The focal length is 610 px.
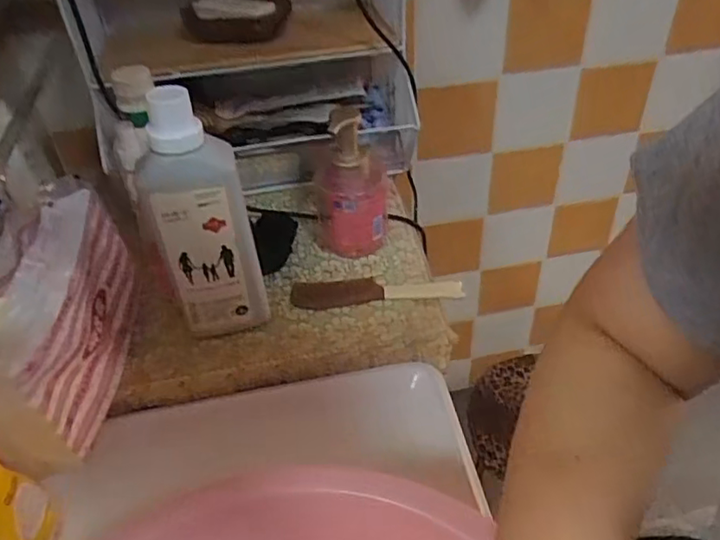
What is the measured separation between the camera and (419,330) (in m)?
0.69

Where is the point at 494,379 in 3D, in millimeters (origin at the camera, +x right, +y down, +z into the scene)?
(249, 202, 1121)

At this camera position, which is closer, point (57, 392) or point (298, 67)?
point (57, 392)

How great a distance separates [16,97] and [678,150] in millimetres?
968

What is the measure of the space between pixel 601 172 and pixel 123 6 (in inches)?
37.02

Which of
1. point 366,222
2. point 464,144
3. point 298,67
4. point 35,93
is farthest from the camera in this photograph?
point 464,144

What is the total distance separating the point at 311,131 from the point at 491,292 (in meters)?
0.76

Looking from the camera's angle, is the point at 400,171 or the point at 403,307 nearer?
the point at 403,307

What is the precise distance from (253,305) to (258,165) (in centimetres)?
25.1

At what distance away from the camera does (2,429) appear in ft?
1.75

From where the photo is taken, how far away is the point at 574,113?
1203mm

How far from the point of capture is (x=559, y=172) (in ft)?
4.08

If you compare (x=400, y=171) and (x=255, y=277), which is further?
(x=400, y=171)

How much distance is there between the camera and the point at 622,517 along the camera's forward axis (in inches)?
10.81

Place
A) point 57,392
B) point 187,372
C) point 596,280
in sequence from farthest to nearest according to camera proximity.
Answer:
1. point 187,372
2. point 57,392
3. point 596,280

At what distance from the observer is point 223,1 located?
77.7 centimetres

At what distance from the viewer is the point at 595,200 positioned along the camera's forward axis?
1.29 meters

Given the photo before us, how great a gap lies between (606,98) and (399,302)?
0.76 metres

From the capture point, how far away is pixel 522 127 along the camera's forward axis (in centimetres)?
116.4

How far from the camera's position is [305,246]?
0.80 metres

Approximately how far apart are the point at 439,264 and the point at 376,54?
623mm

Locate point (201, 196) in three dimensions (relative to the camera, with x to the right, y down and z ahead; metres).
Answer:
(-0.145, -0.067, 0.562)

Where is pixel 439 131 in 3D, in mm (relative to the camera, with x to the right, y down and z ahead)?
(142, -248, 1087)
